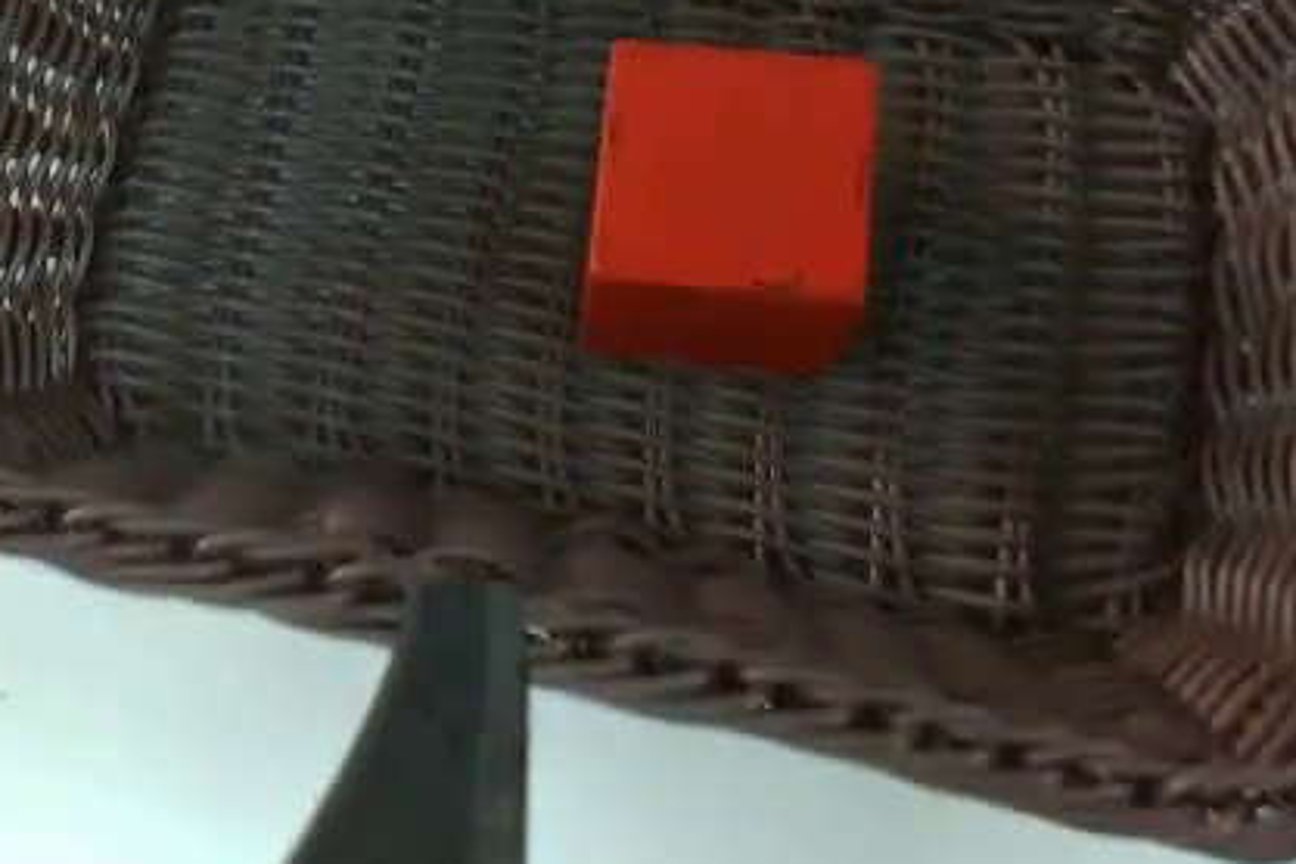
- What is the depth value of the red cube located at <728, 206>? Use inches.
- roughly 13.4 inches
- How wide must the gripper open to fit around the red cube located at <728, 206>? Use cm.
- roughly 5.0 centimetres
